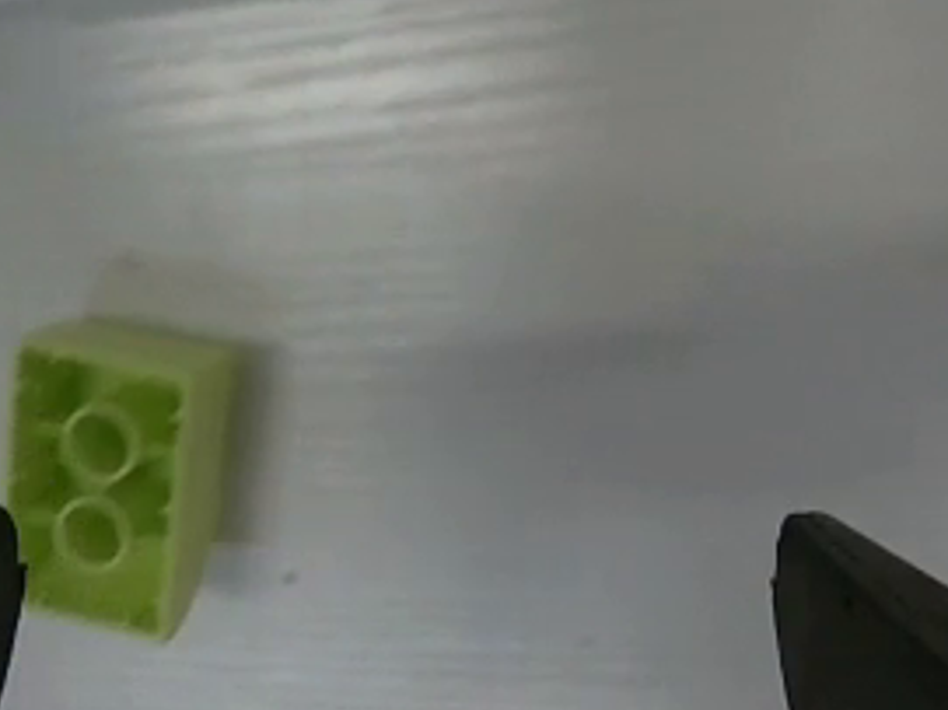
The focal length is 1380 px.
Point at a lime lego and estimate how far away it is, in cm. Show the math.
Pixel: (127, 473)
Endpoints: (7, 461), (221, 492)
Size in the image = sqrt((221 - 7)**2 + (492 - 461)**2) = 216 px
Physical size ~ 3.6 cm
Distance from the camera = focal length * physical size / size in the image = 1380 * 3.6 / 216 = 23.0 cm
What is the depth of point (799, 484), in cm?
22.3
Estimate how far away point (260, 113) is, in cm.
22.8
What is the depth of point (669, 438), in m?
0.225
